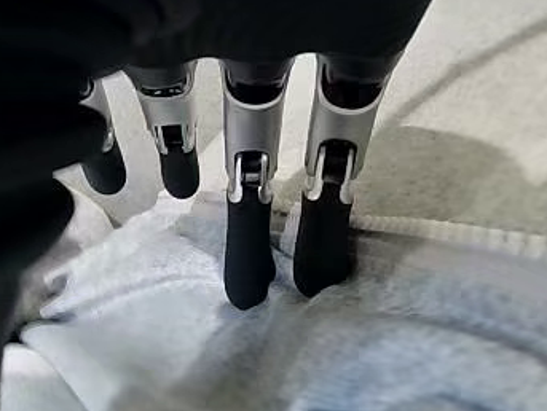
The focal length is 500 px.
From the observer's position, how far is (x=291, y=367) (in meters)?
0.13

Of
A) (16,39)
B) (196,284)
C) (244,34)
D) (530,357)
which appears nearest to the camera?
(16,39)

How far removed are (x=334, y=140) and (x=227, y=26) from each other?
0.153 ft

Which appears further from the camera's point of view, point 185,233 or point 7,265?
point 185,233

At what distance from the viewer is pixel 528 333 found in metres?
0.12

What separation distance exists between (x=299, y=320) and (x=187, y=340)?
3.6 centimetres

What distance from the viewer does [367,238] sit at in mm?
152

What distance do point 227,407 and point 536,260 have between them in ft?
0.27

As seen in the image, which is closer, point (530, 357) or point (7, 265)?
point (7, 265)

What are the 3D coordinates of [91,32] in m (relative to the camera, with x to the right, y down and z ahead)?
(-0.022, -0.021, 0.060)

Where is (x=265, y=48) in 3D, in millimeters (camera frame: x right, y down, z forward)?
(-2, -28, 89)

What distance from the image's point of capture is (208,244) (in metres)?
0.18

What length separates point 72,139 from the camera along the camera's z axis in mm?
64

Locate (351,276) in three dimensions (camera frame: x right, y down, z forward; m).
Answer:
(0.022, 0.020, 0.146)

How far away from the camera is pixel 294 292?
15.1 cm

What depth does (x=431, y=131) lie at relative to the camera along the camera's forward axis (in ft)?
0.62

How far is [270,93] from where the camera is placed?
0.12m

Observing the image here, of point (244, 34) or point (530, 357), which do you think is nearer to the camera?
point (244, 34)

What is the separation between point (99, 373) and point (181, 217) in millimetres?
83

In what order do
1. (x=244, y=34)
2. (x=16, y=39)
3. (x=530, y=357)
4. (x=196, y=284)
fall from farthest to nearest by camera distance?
1. (x=196, y=284)
2. (x=530, y=357)
3. (x=244, y=34)
4. (x=16, y=39)

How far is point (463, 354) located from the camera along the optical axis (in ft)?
0.38

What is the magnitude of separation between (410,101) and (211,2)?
0.469 feet

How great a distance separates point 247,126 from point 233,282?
0.05m
